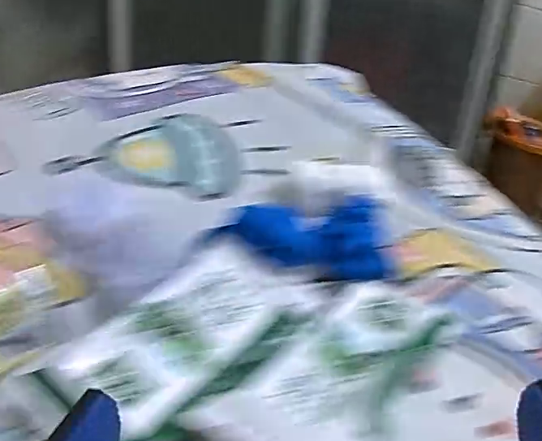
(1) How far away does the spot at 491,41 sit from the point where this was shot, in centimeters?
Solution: around 114.9 centimeters
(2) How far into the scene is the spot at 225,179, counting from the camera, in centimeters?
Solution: around 43.1 centimeters
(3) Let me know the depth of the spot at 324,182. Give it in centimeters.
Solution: around 38.8 centimeters
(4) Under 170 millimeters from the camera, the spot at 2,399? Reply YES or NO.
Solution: NO
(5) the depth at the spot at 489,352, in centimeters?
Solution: around 28.5 centimeters
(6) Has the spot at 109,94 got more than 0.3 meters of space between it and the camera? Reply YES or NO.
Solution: YES
